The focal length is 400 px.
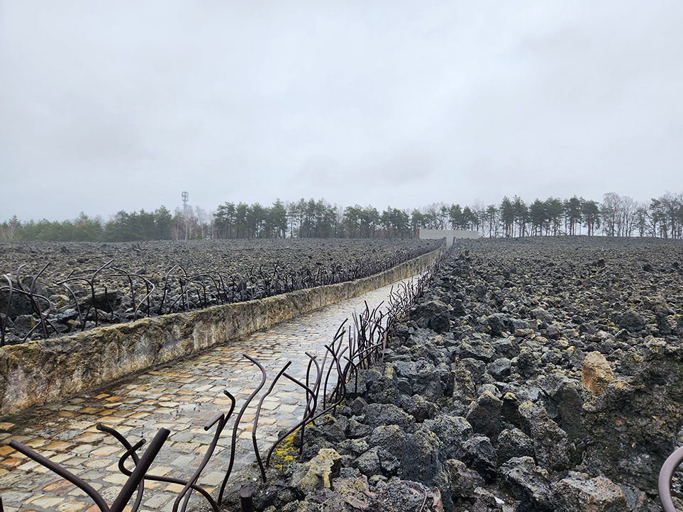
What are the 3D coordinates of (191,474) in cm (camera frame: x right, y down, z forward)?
(-94, 137, 249)

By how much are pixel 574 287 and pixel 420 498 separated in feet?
33.3

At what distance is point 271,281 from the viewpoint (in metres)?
9.64

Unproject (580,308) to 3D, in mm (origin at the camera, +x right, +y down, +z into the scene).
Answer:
(4396, 974, 7270)

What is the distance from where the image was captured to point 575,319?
21.0 ft

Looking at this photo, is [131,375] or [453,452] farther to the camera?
[131,375]

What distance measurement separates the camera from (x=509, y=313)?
6975 millimetres

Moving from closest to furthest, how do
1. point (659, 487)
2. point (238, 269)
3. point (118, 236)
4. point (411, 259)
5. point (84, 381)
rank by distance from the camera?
point (659, 487)
point (84, 381)
point (238, 269)
point (411, 259)
point (118, 236)

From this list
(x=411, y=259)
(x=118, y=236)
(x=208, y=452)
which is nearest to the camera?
(x=208, y=452)

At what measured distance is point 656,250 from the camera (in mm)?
24873

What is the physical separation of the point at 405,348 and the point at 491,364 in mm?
954

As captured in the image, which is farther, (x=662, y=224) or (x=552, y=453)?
(x=662, y=224)

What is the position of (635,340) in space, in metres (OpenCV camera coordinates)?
(3.59, 1.03, 4.81)

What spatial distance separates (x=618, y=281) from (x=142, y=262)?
1775 centimetres

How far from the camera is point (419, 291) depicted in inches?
352

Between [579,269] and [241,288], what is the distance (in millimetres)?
12835

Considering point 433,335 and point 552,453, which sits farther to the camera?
point 433,335

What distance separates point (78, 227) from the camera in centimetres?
5933

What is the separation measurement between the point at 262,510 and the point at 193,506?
39 centimetres

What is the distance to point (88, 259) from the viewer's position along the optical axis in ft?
56.7

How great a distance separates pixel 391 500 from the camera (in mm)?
1786

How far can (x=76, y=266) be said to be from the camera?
48.9ft

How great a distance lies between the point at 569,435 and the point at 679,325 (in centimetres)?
430
